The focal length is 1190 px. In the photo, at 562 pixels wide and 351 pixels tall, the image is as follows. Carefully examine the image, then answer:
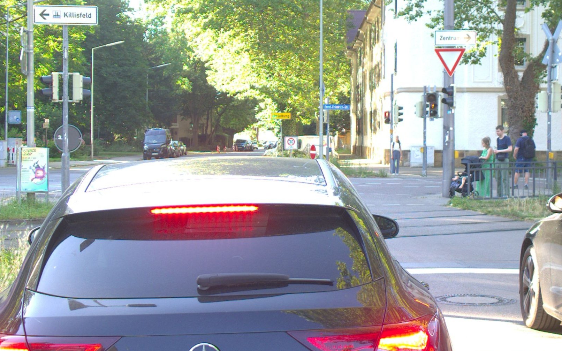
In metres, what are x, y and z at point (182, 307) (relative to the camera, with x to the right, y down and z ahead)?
(-0.30, 0.40, 3.68)

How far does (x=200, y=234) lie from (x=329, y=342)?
73cm

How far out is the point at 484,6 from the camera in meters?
47.6

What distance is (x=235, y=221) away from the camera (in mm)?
4061

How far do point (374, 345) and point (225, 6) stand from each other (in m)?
59.4

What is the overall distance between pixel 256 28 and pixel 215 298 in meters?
62.6

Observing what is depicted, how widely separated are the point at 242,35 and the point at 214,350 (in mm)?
62449

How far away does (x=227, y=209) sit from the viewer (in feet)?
13.6

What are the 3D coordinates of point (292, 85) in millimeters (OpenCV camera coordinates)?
(619, -4727, 62946)

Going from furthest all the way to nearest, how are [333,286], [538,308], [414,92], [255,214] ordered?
[414,92] → [538,308] → [255,214] → [333,286]

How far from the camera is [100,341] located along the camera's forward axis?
3.63m

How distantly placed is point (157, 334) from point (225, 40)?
2879 inches

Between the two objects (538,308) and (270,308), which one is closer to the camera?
(270,308)

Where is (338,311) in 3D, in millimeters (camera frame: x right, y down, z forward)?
(181, 424, 3774)

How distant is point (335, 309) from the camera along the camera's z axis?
382cm

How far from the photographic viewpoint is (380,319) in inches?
152

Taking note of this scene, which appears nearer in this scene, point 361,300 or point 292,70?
point 361,300

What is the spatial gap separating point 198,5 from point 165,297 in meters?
64.2

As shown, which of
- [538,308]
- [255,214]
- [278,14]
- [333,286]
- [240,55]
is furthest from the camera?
[240,55]

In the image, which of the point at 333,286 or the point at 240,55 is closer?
the point at 333,286

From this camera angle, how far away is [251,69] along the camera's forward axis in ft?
242

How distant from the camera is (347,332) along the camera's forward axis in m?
3.66

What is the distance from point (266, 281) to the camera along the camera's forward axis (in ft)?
12.7
